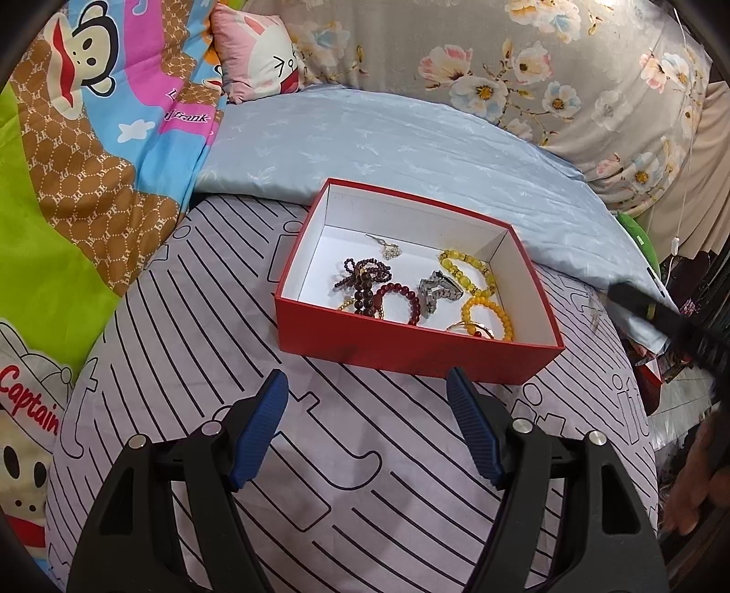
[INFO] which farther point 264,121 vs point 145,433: Point 264,121.
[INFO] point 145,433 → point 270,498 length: 104 millimeters.
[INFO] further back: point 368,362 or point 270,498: Point 368,362.
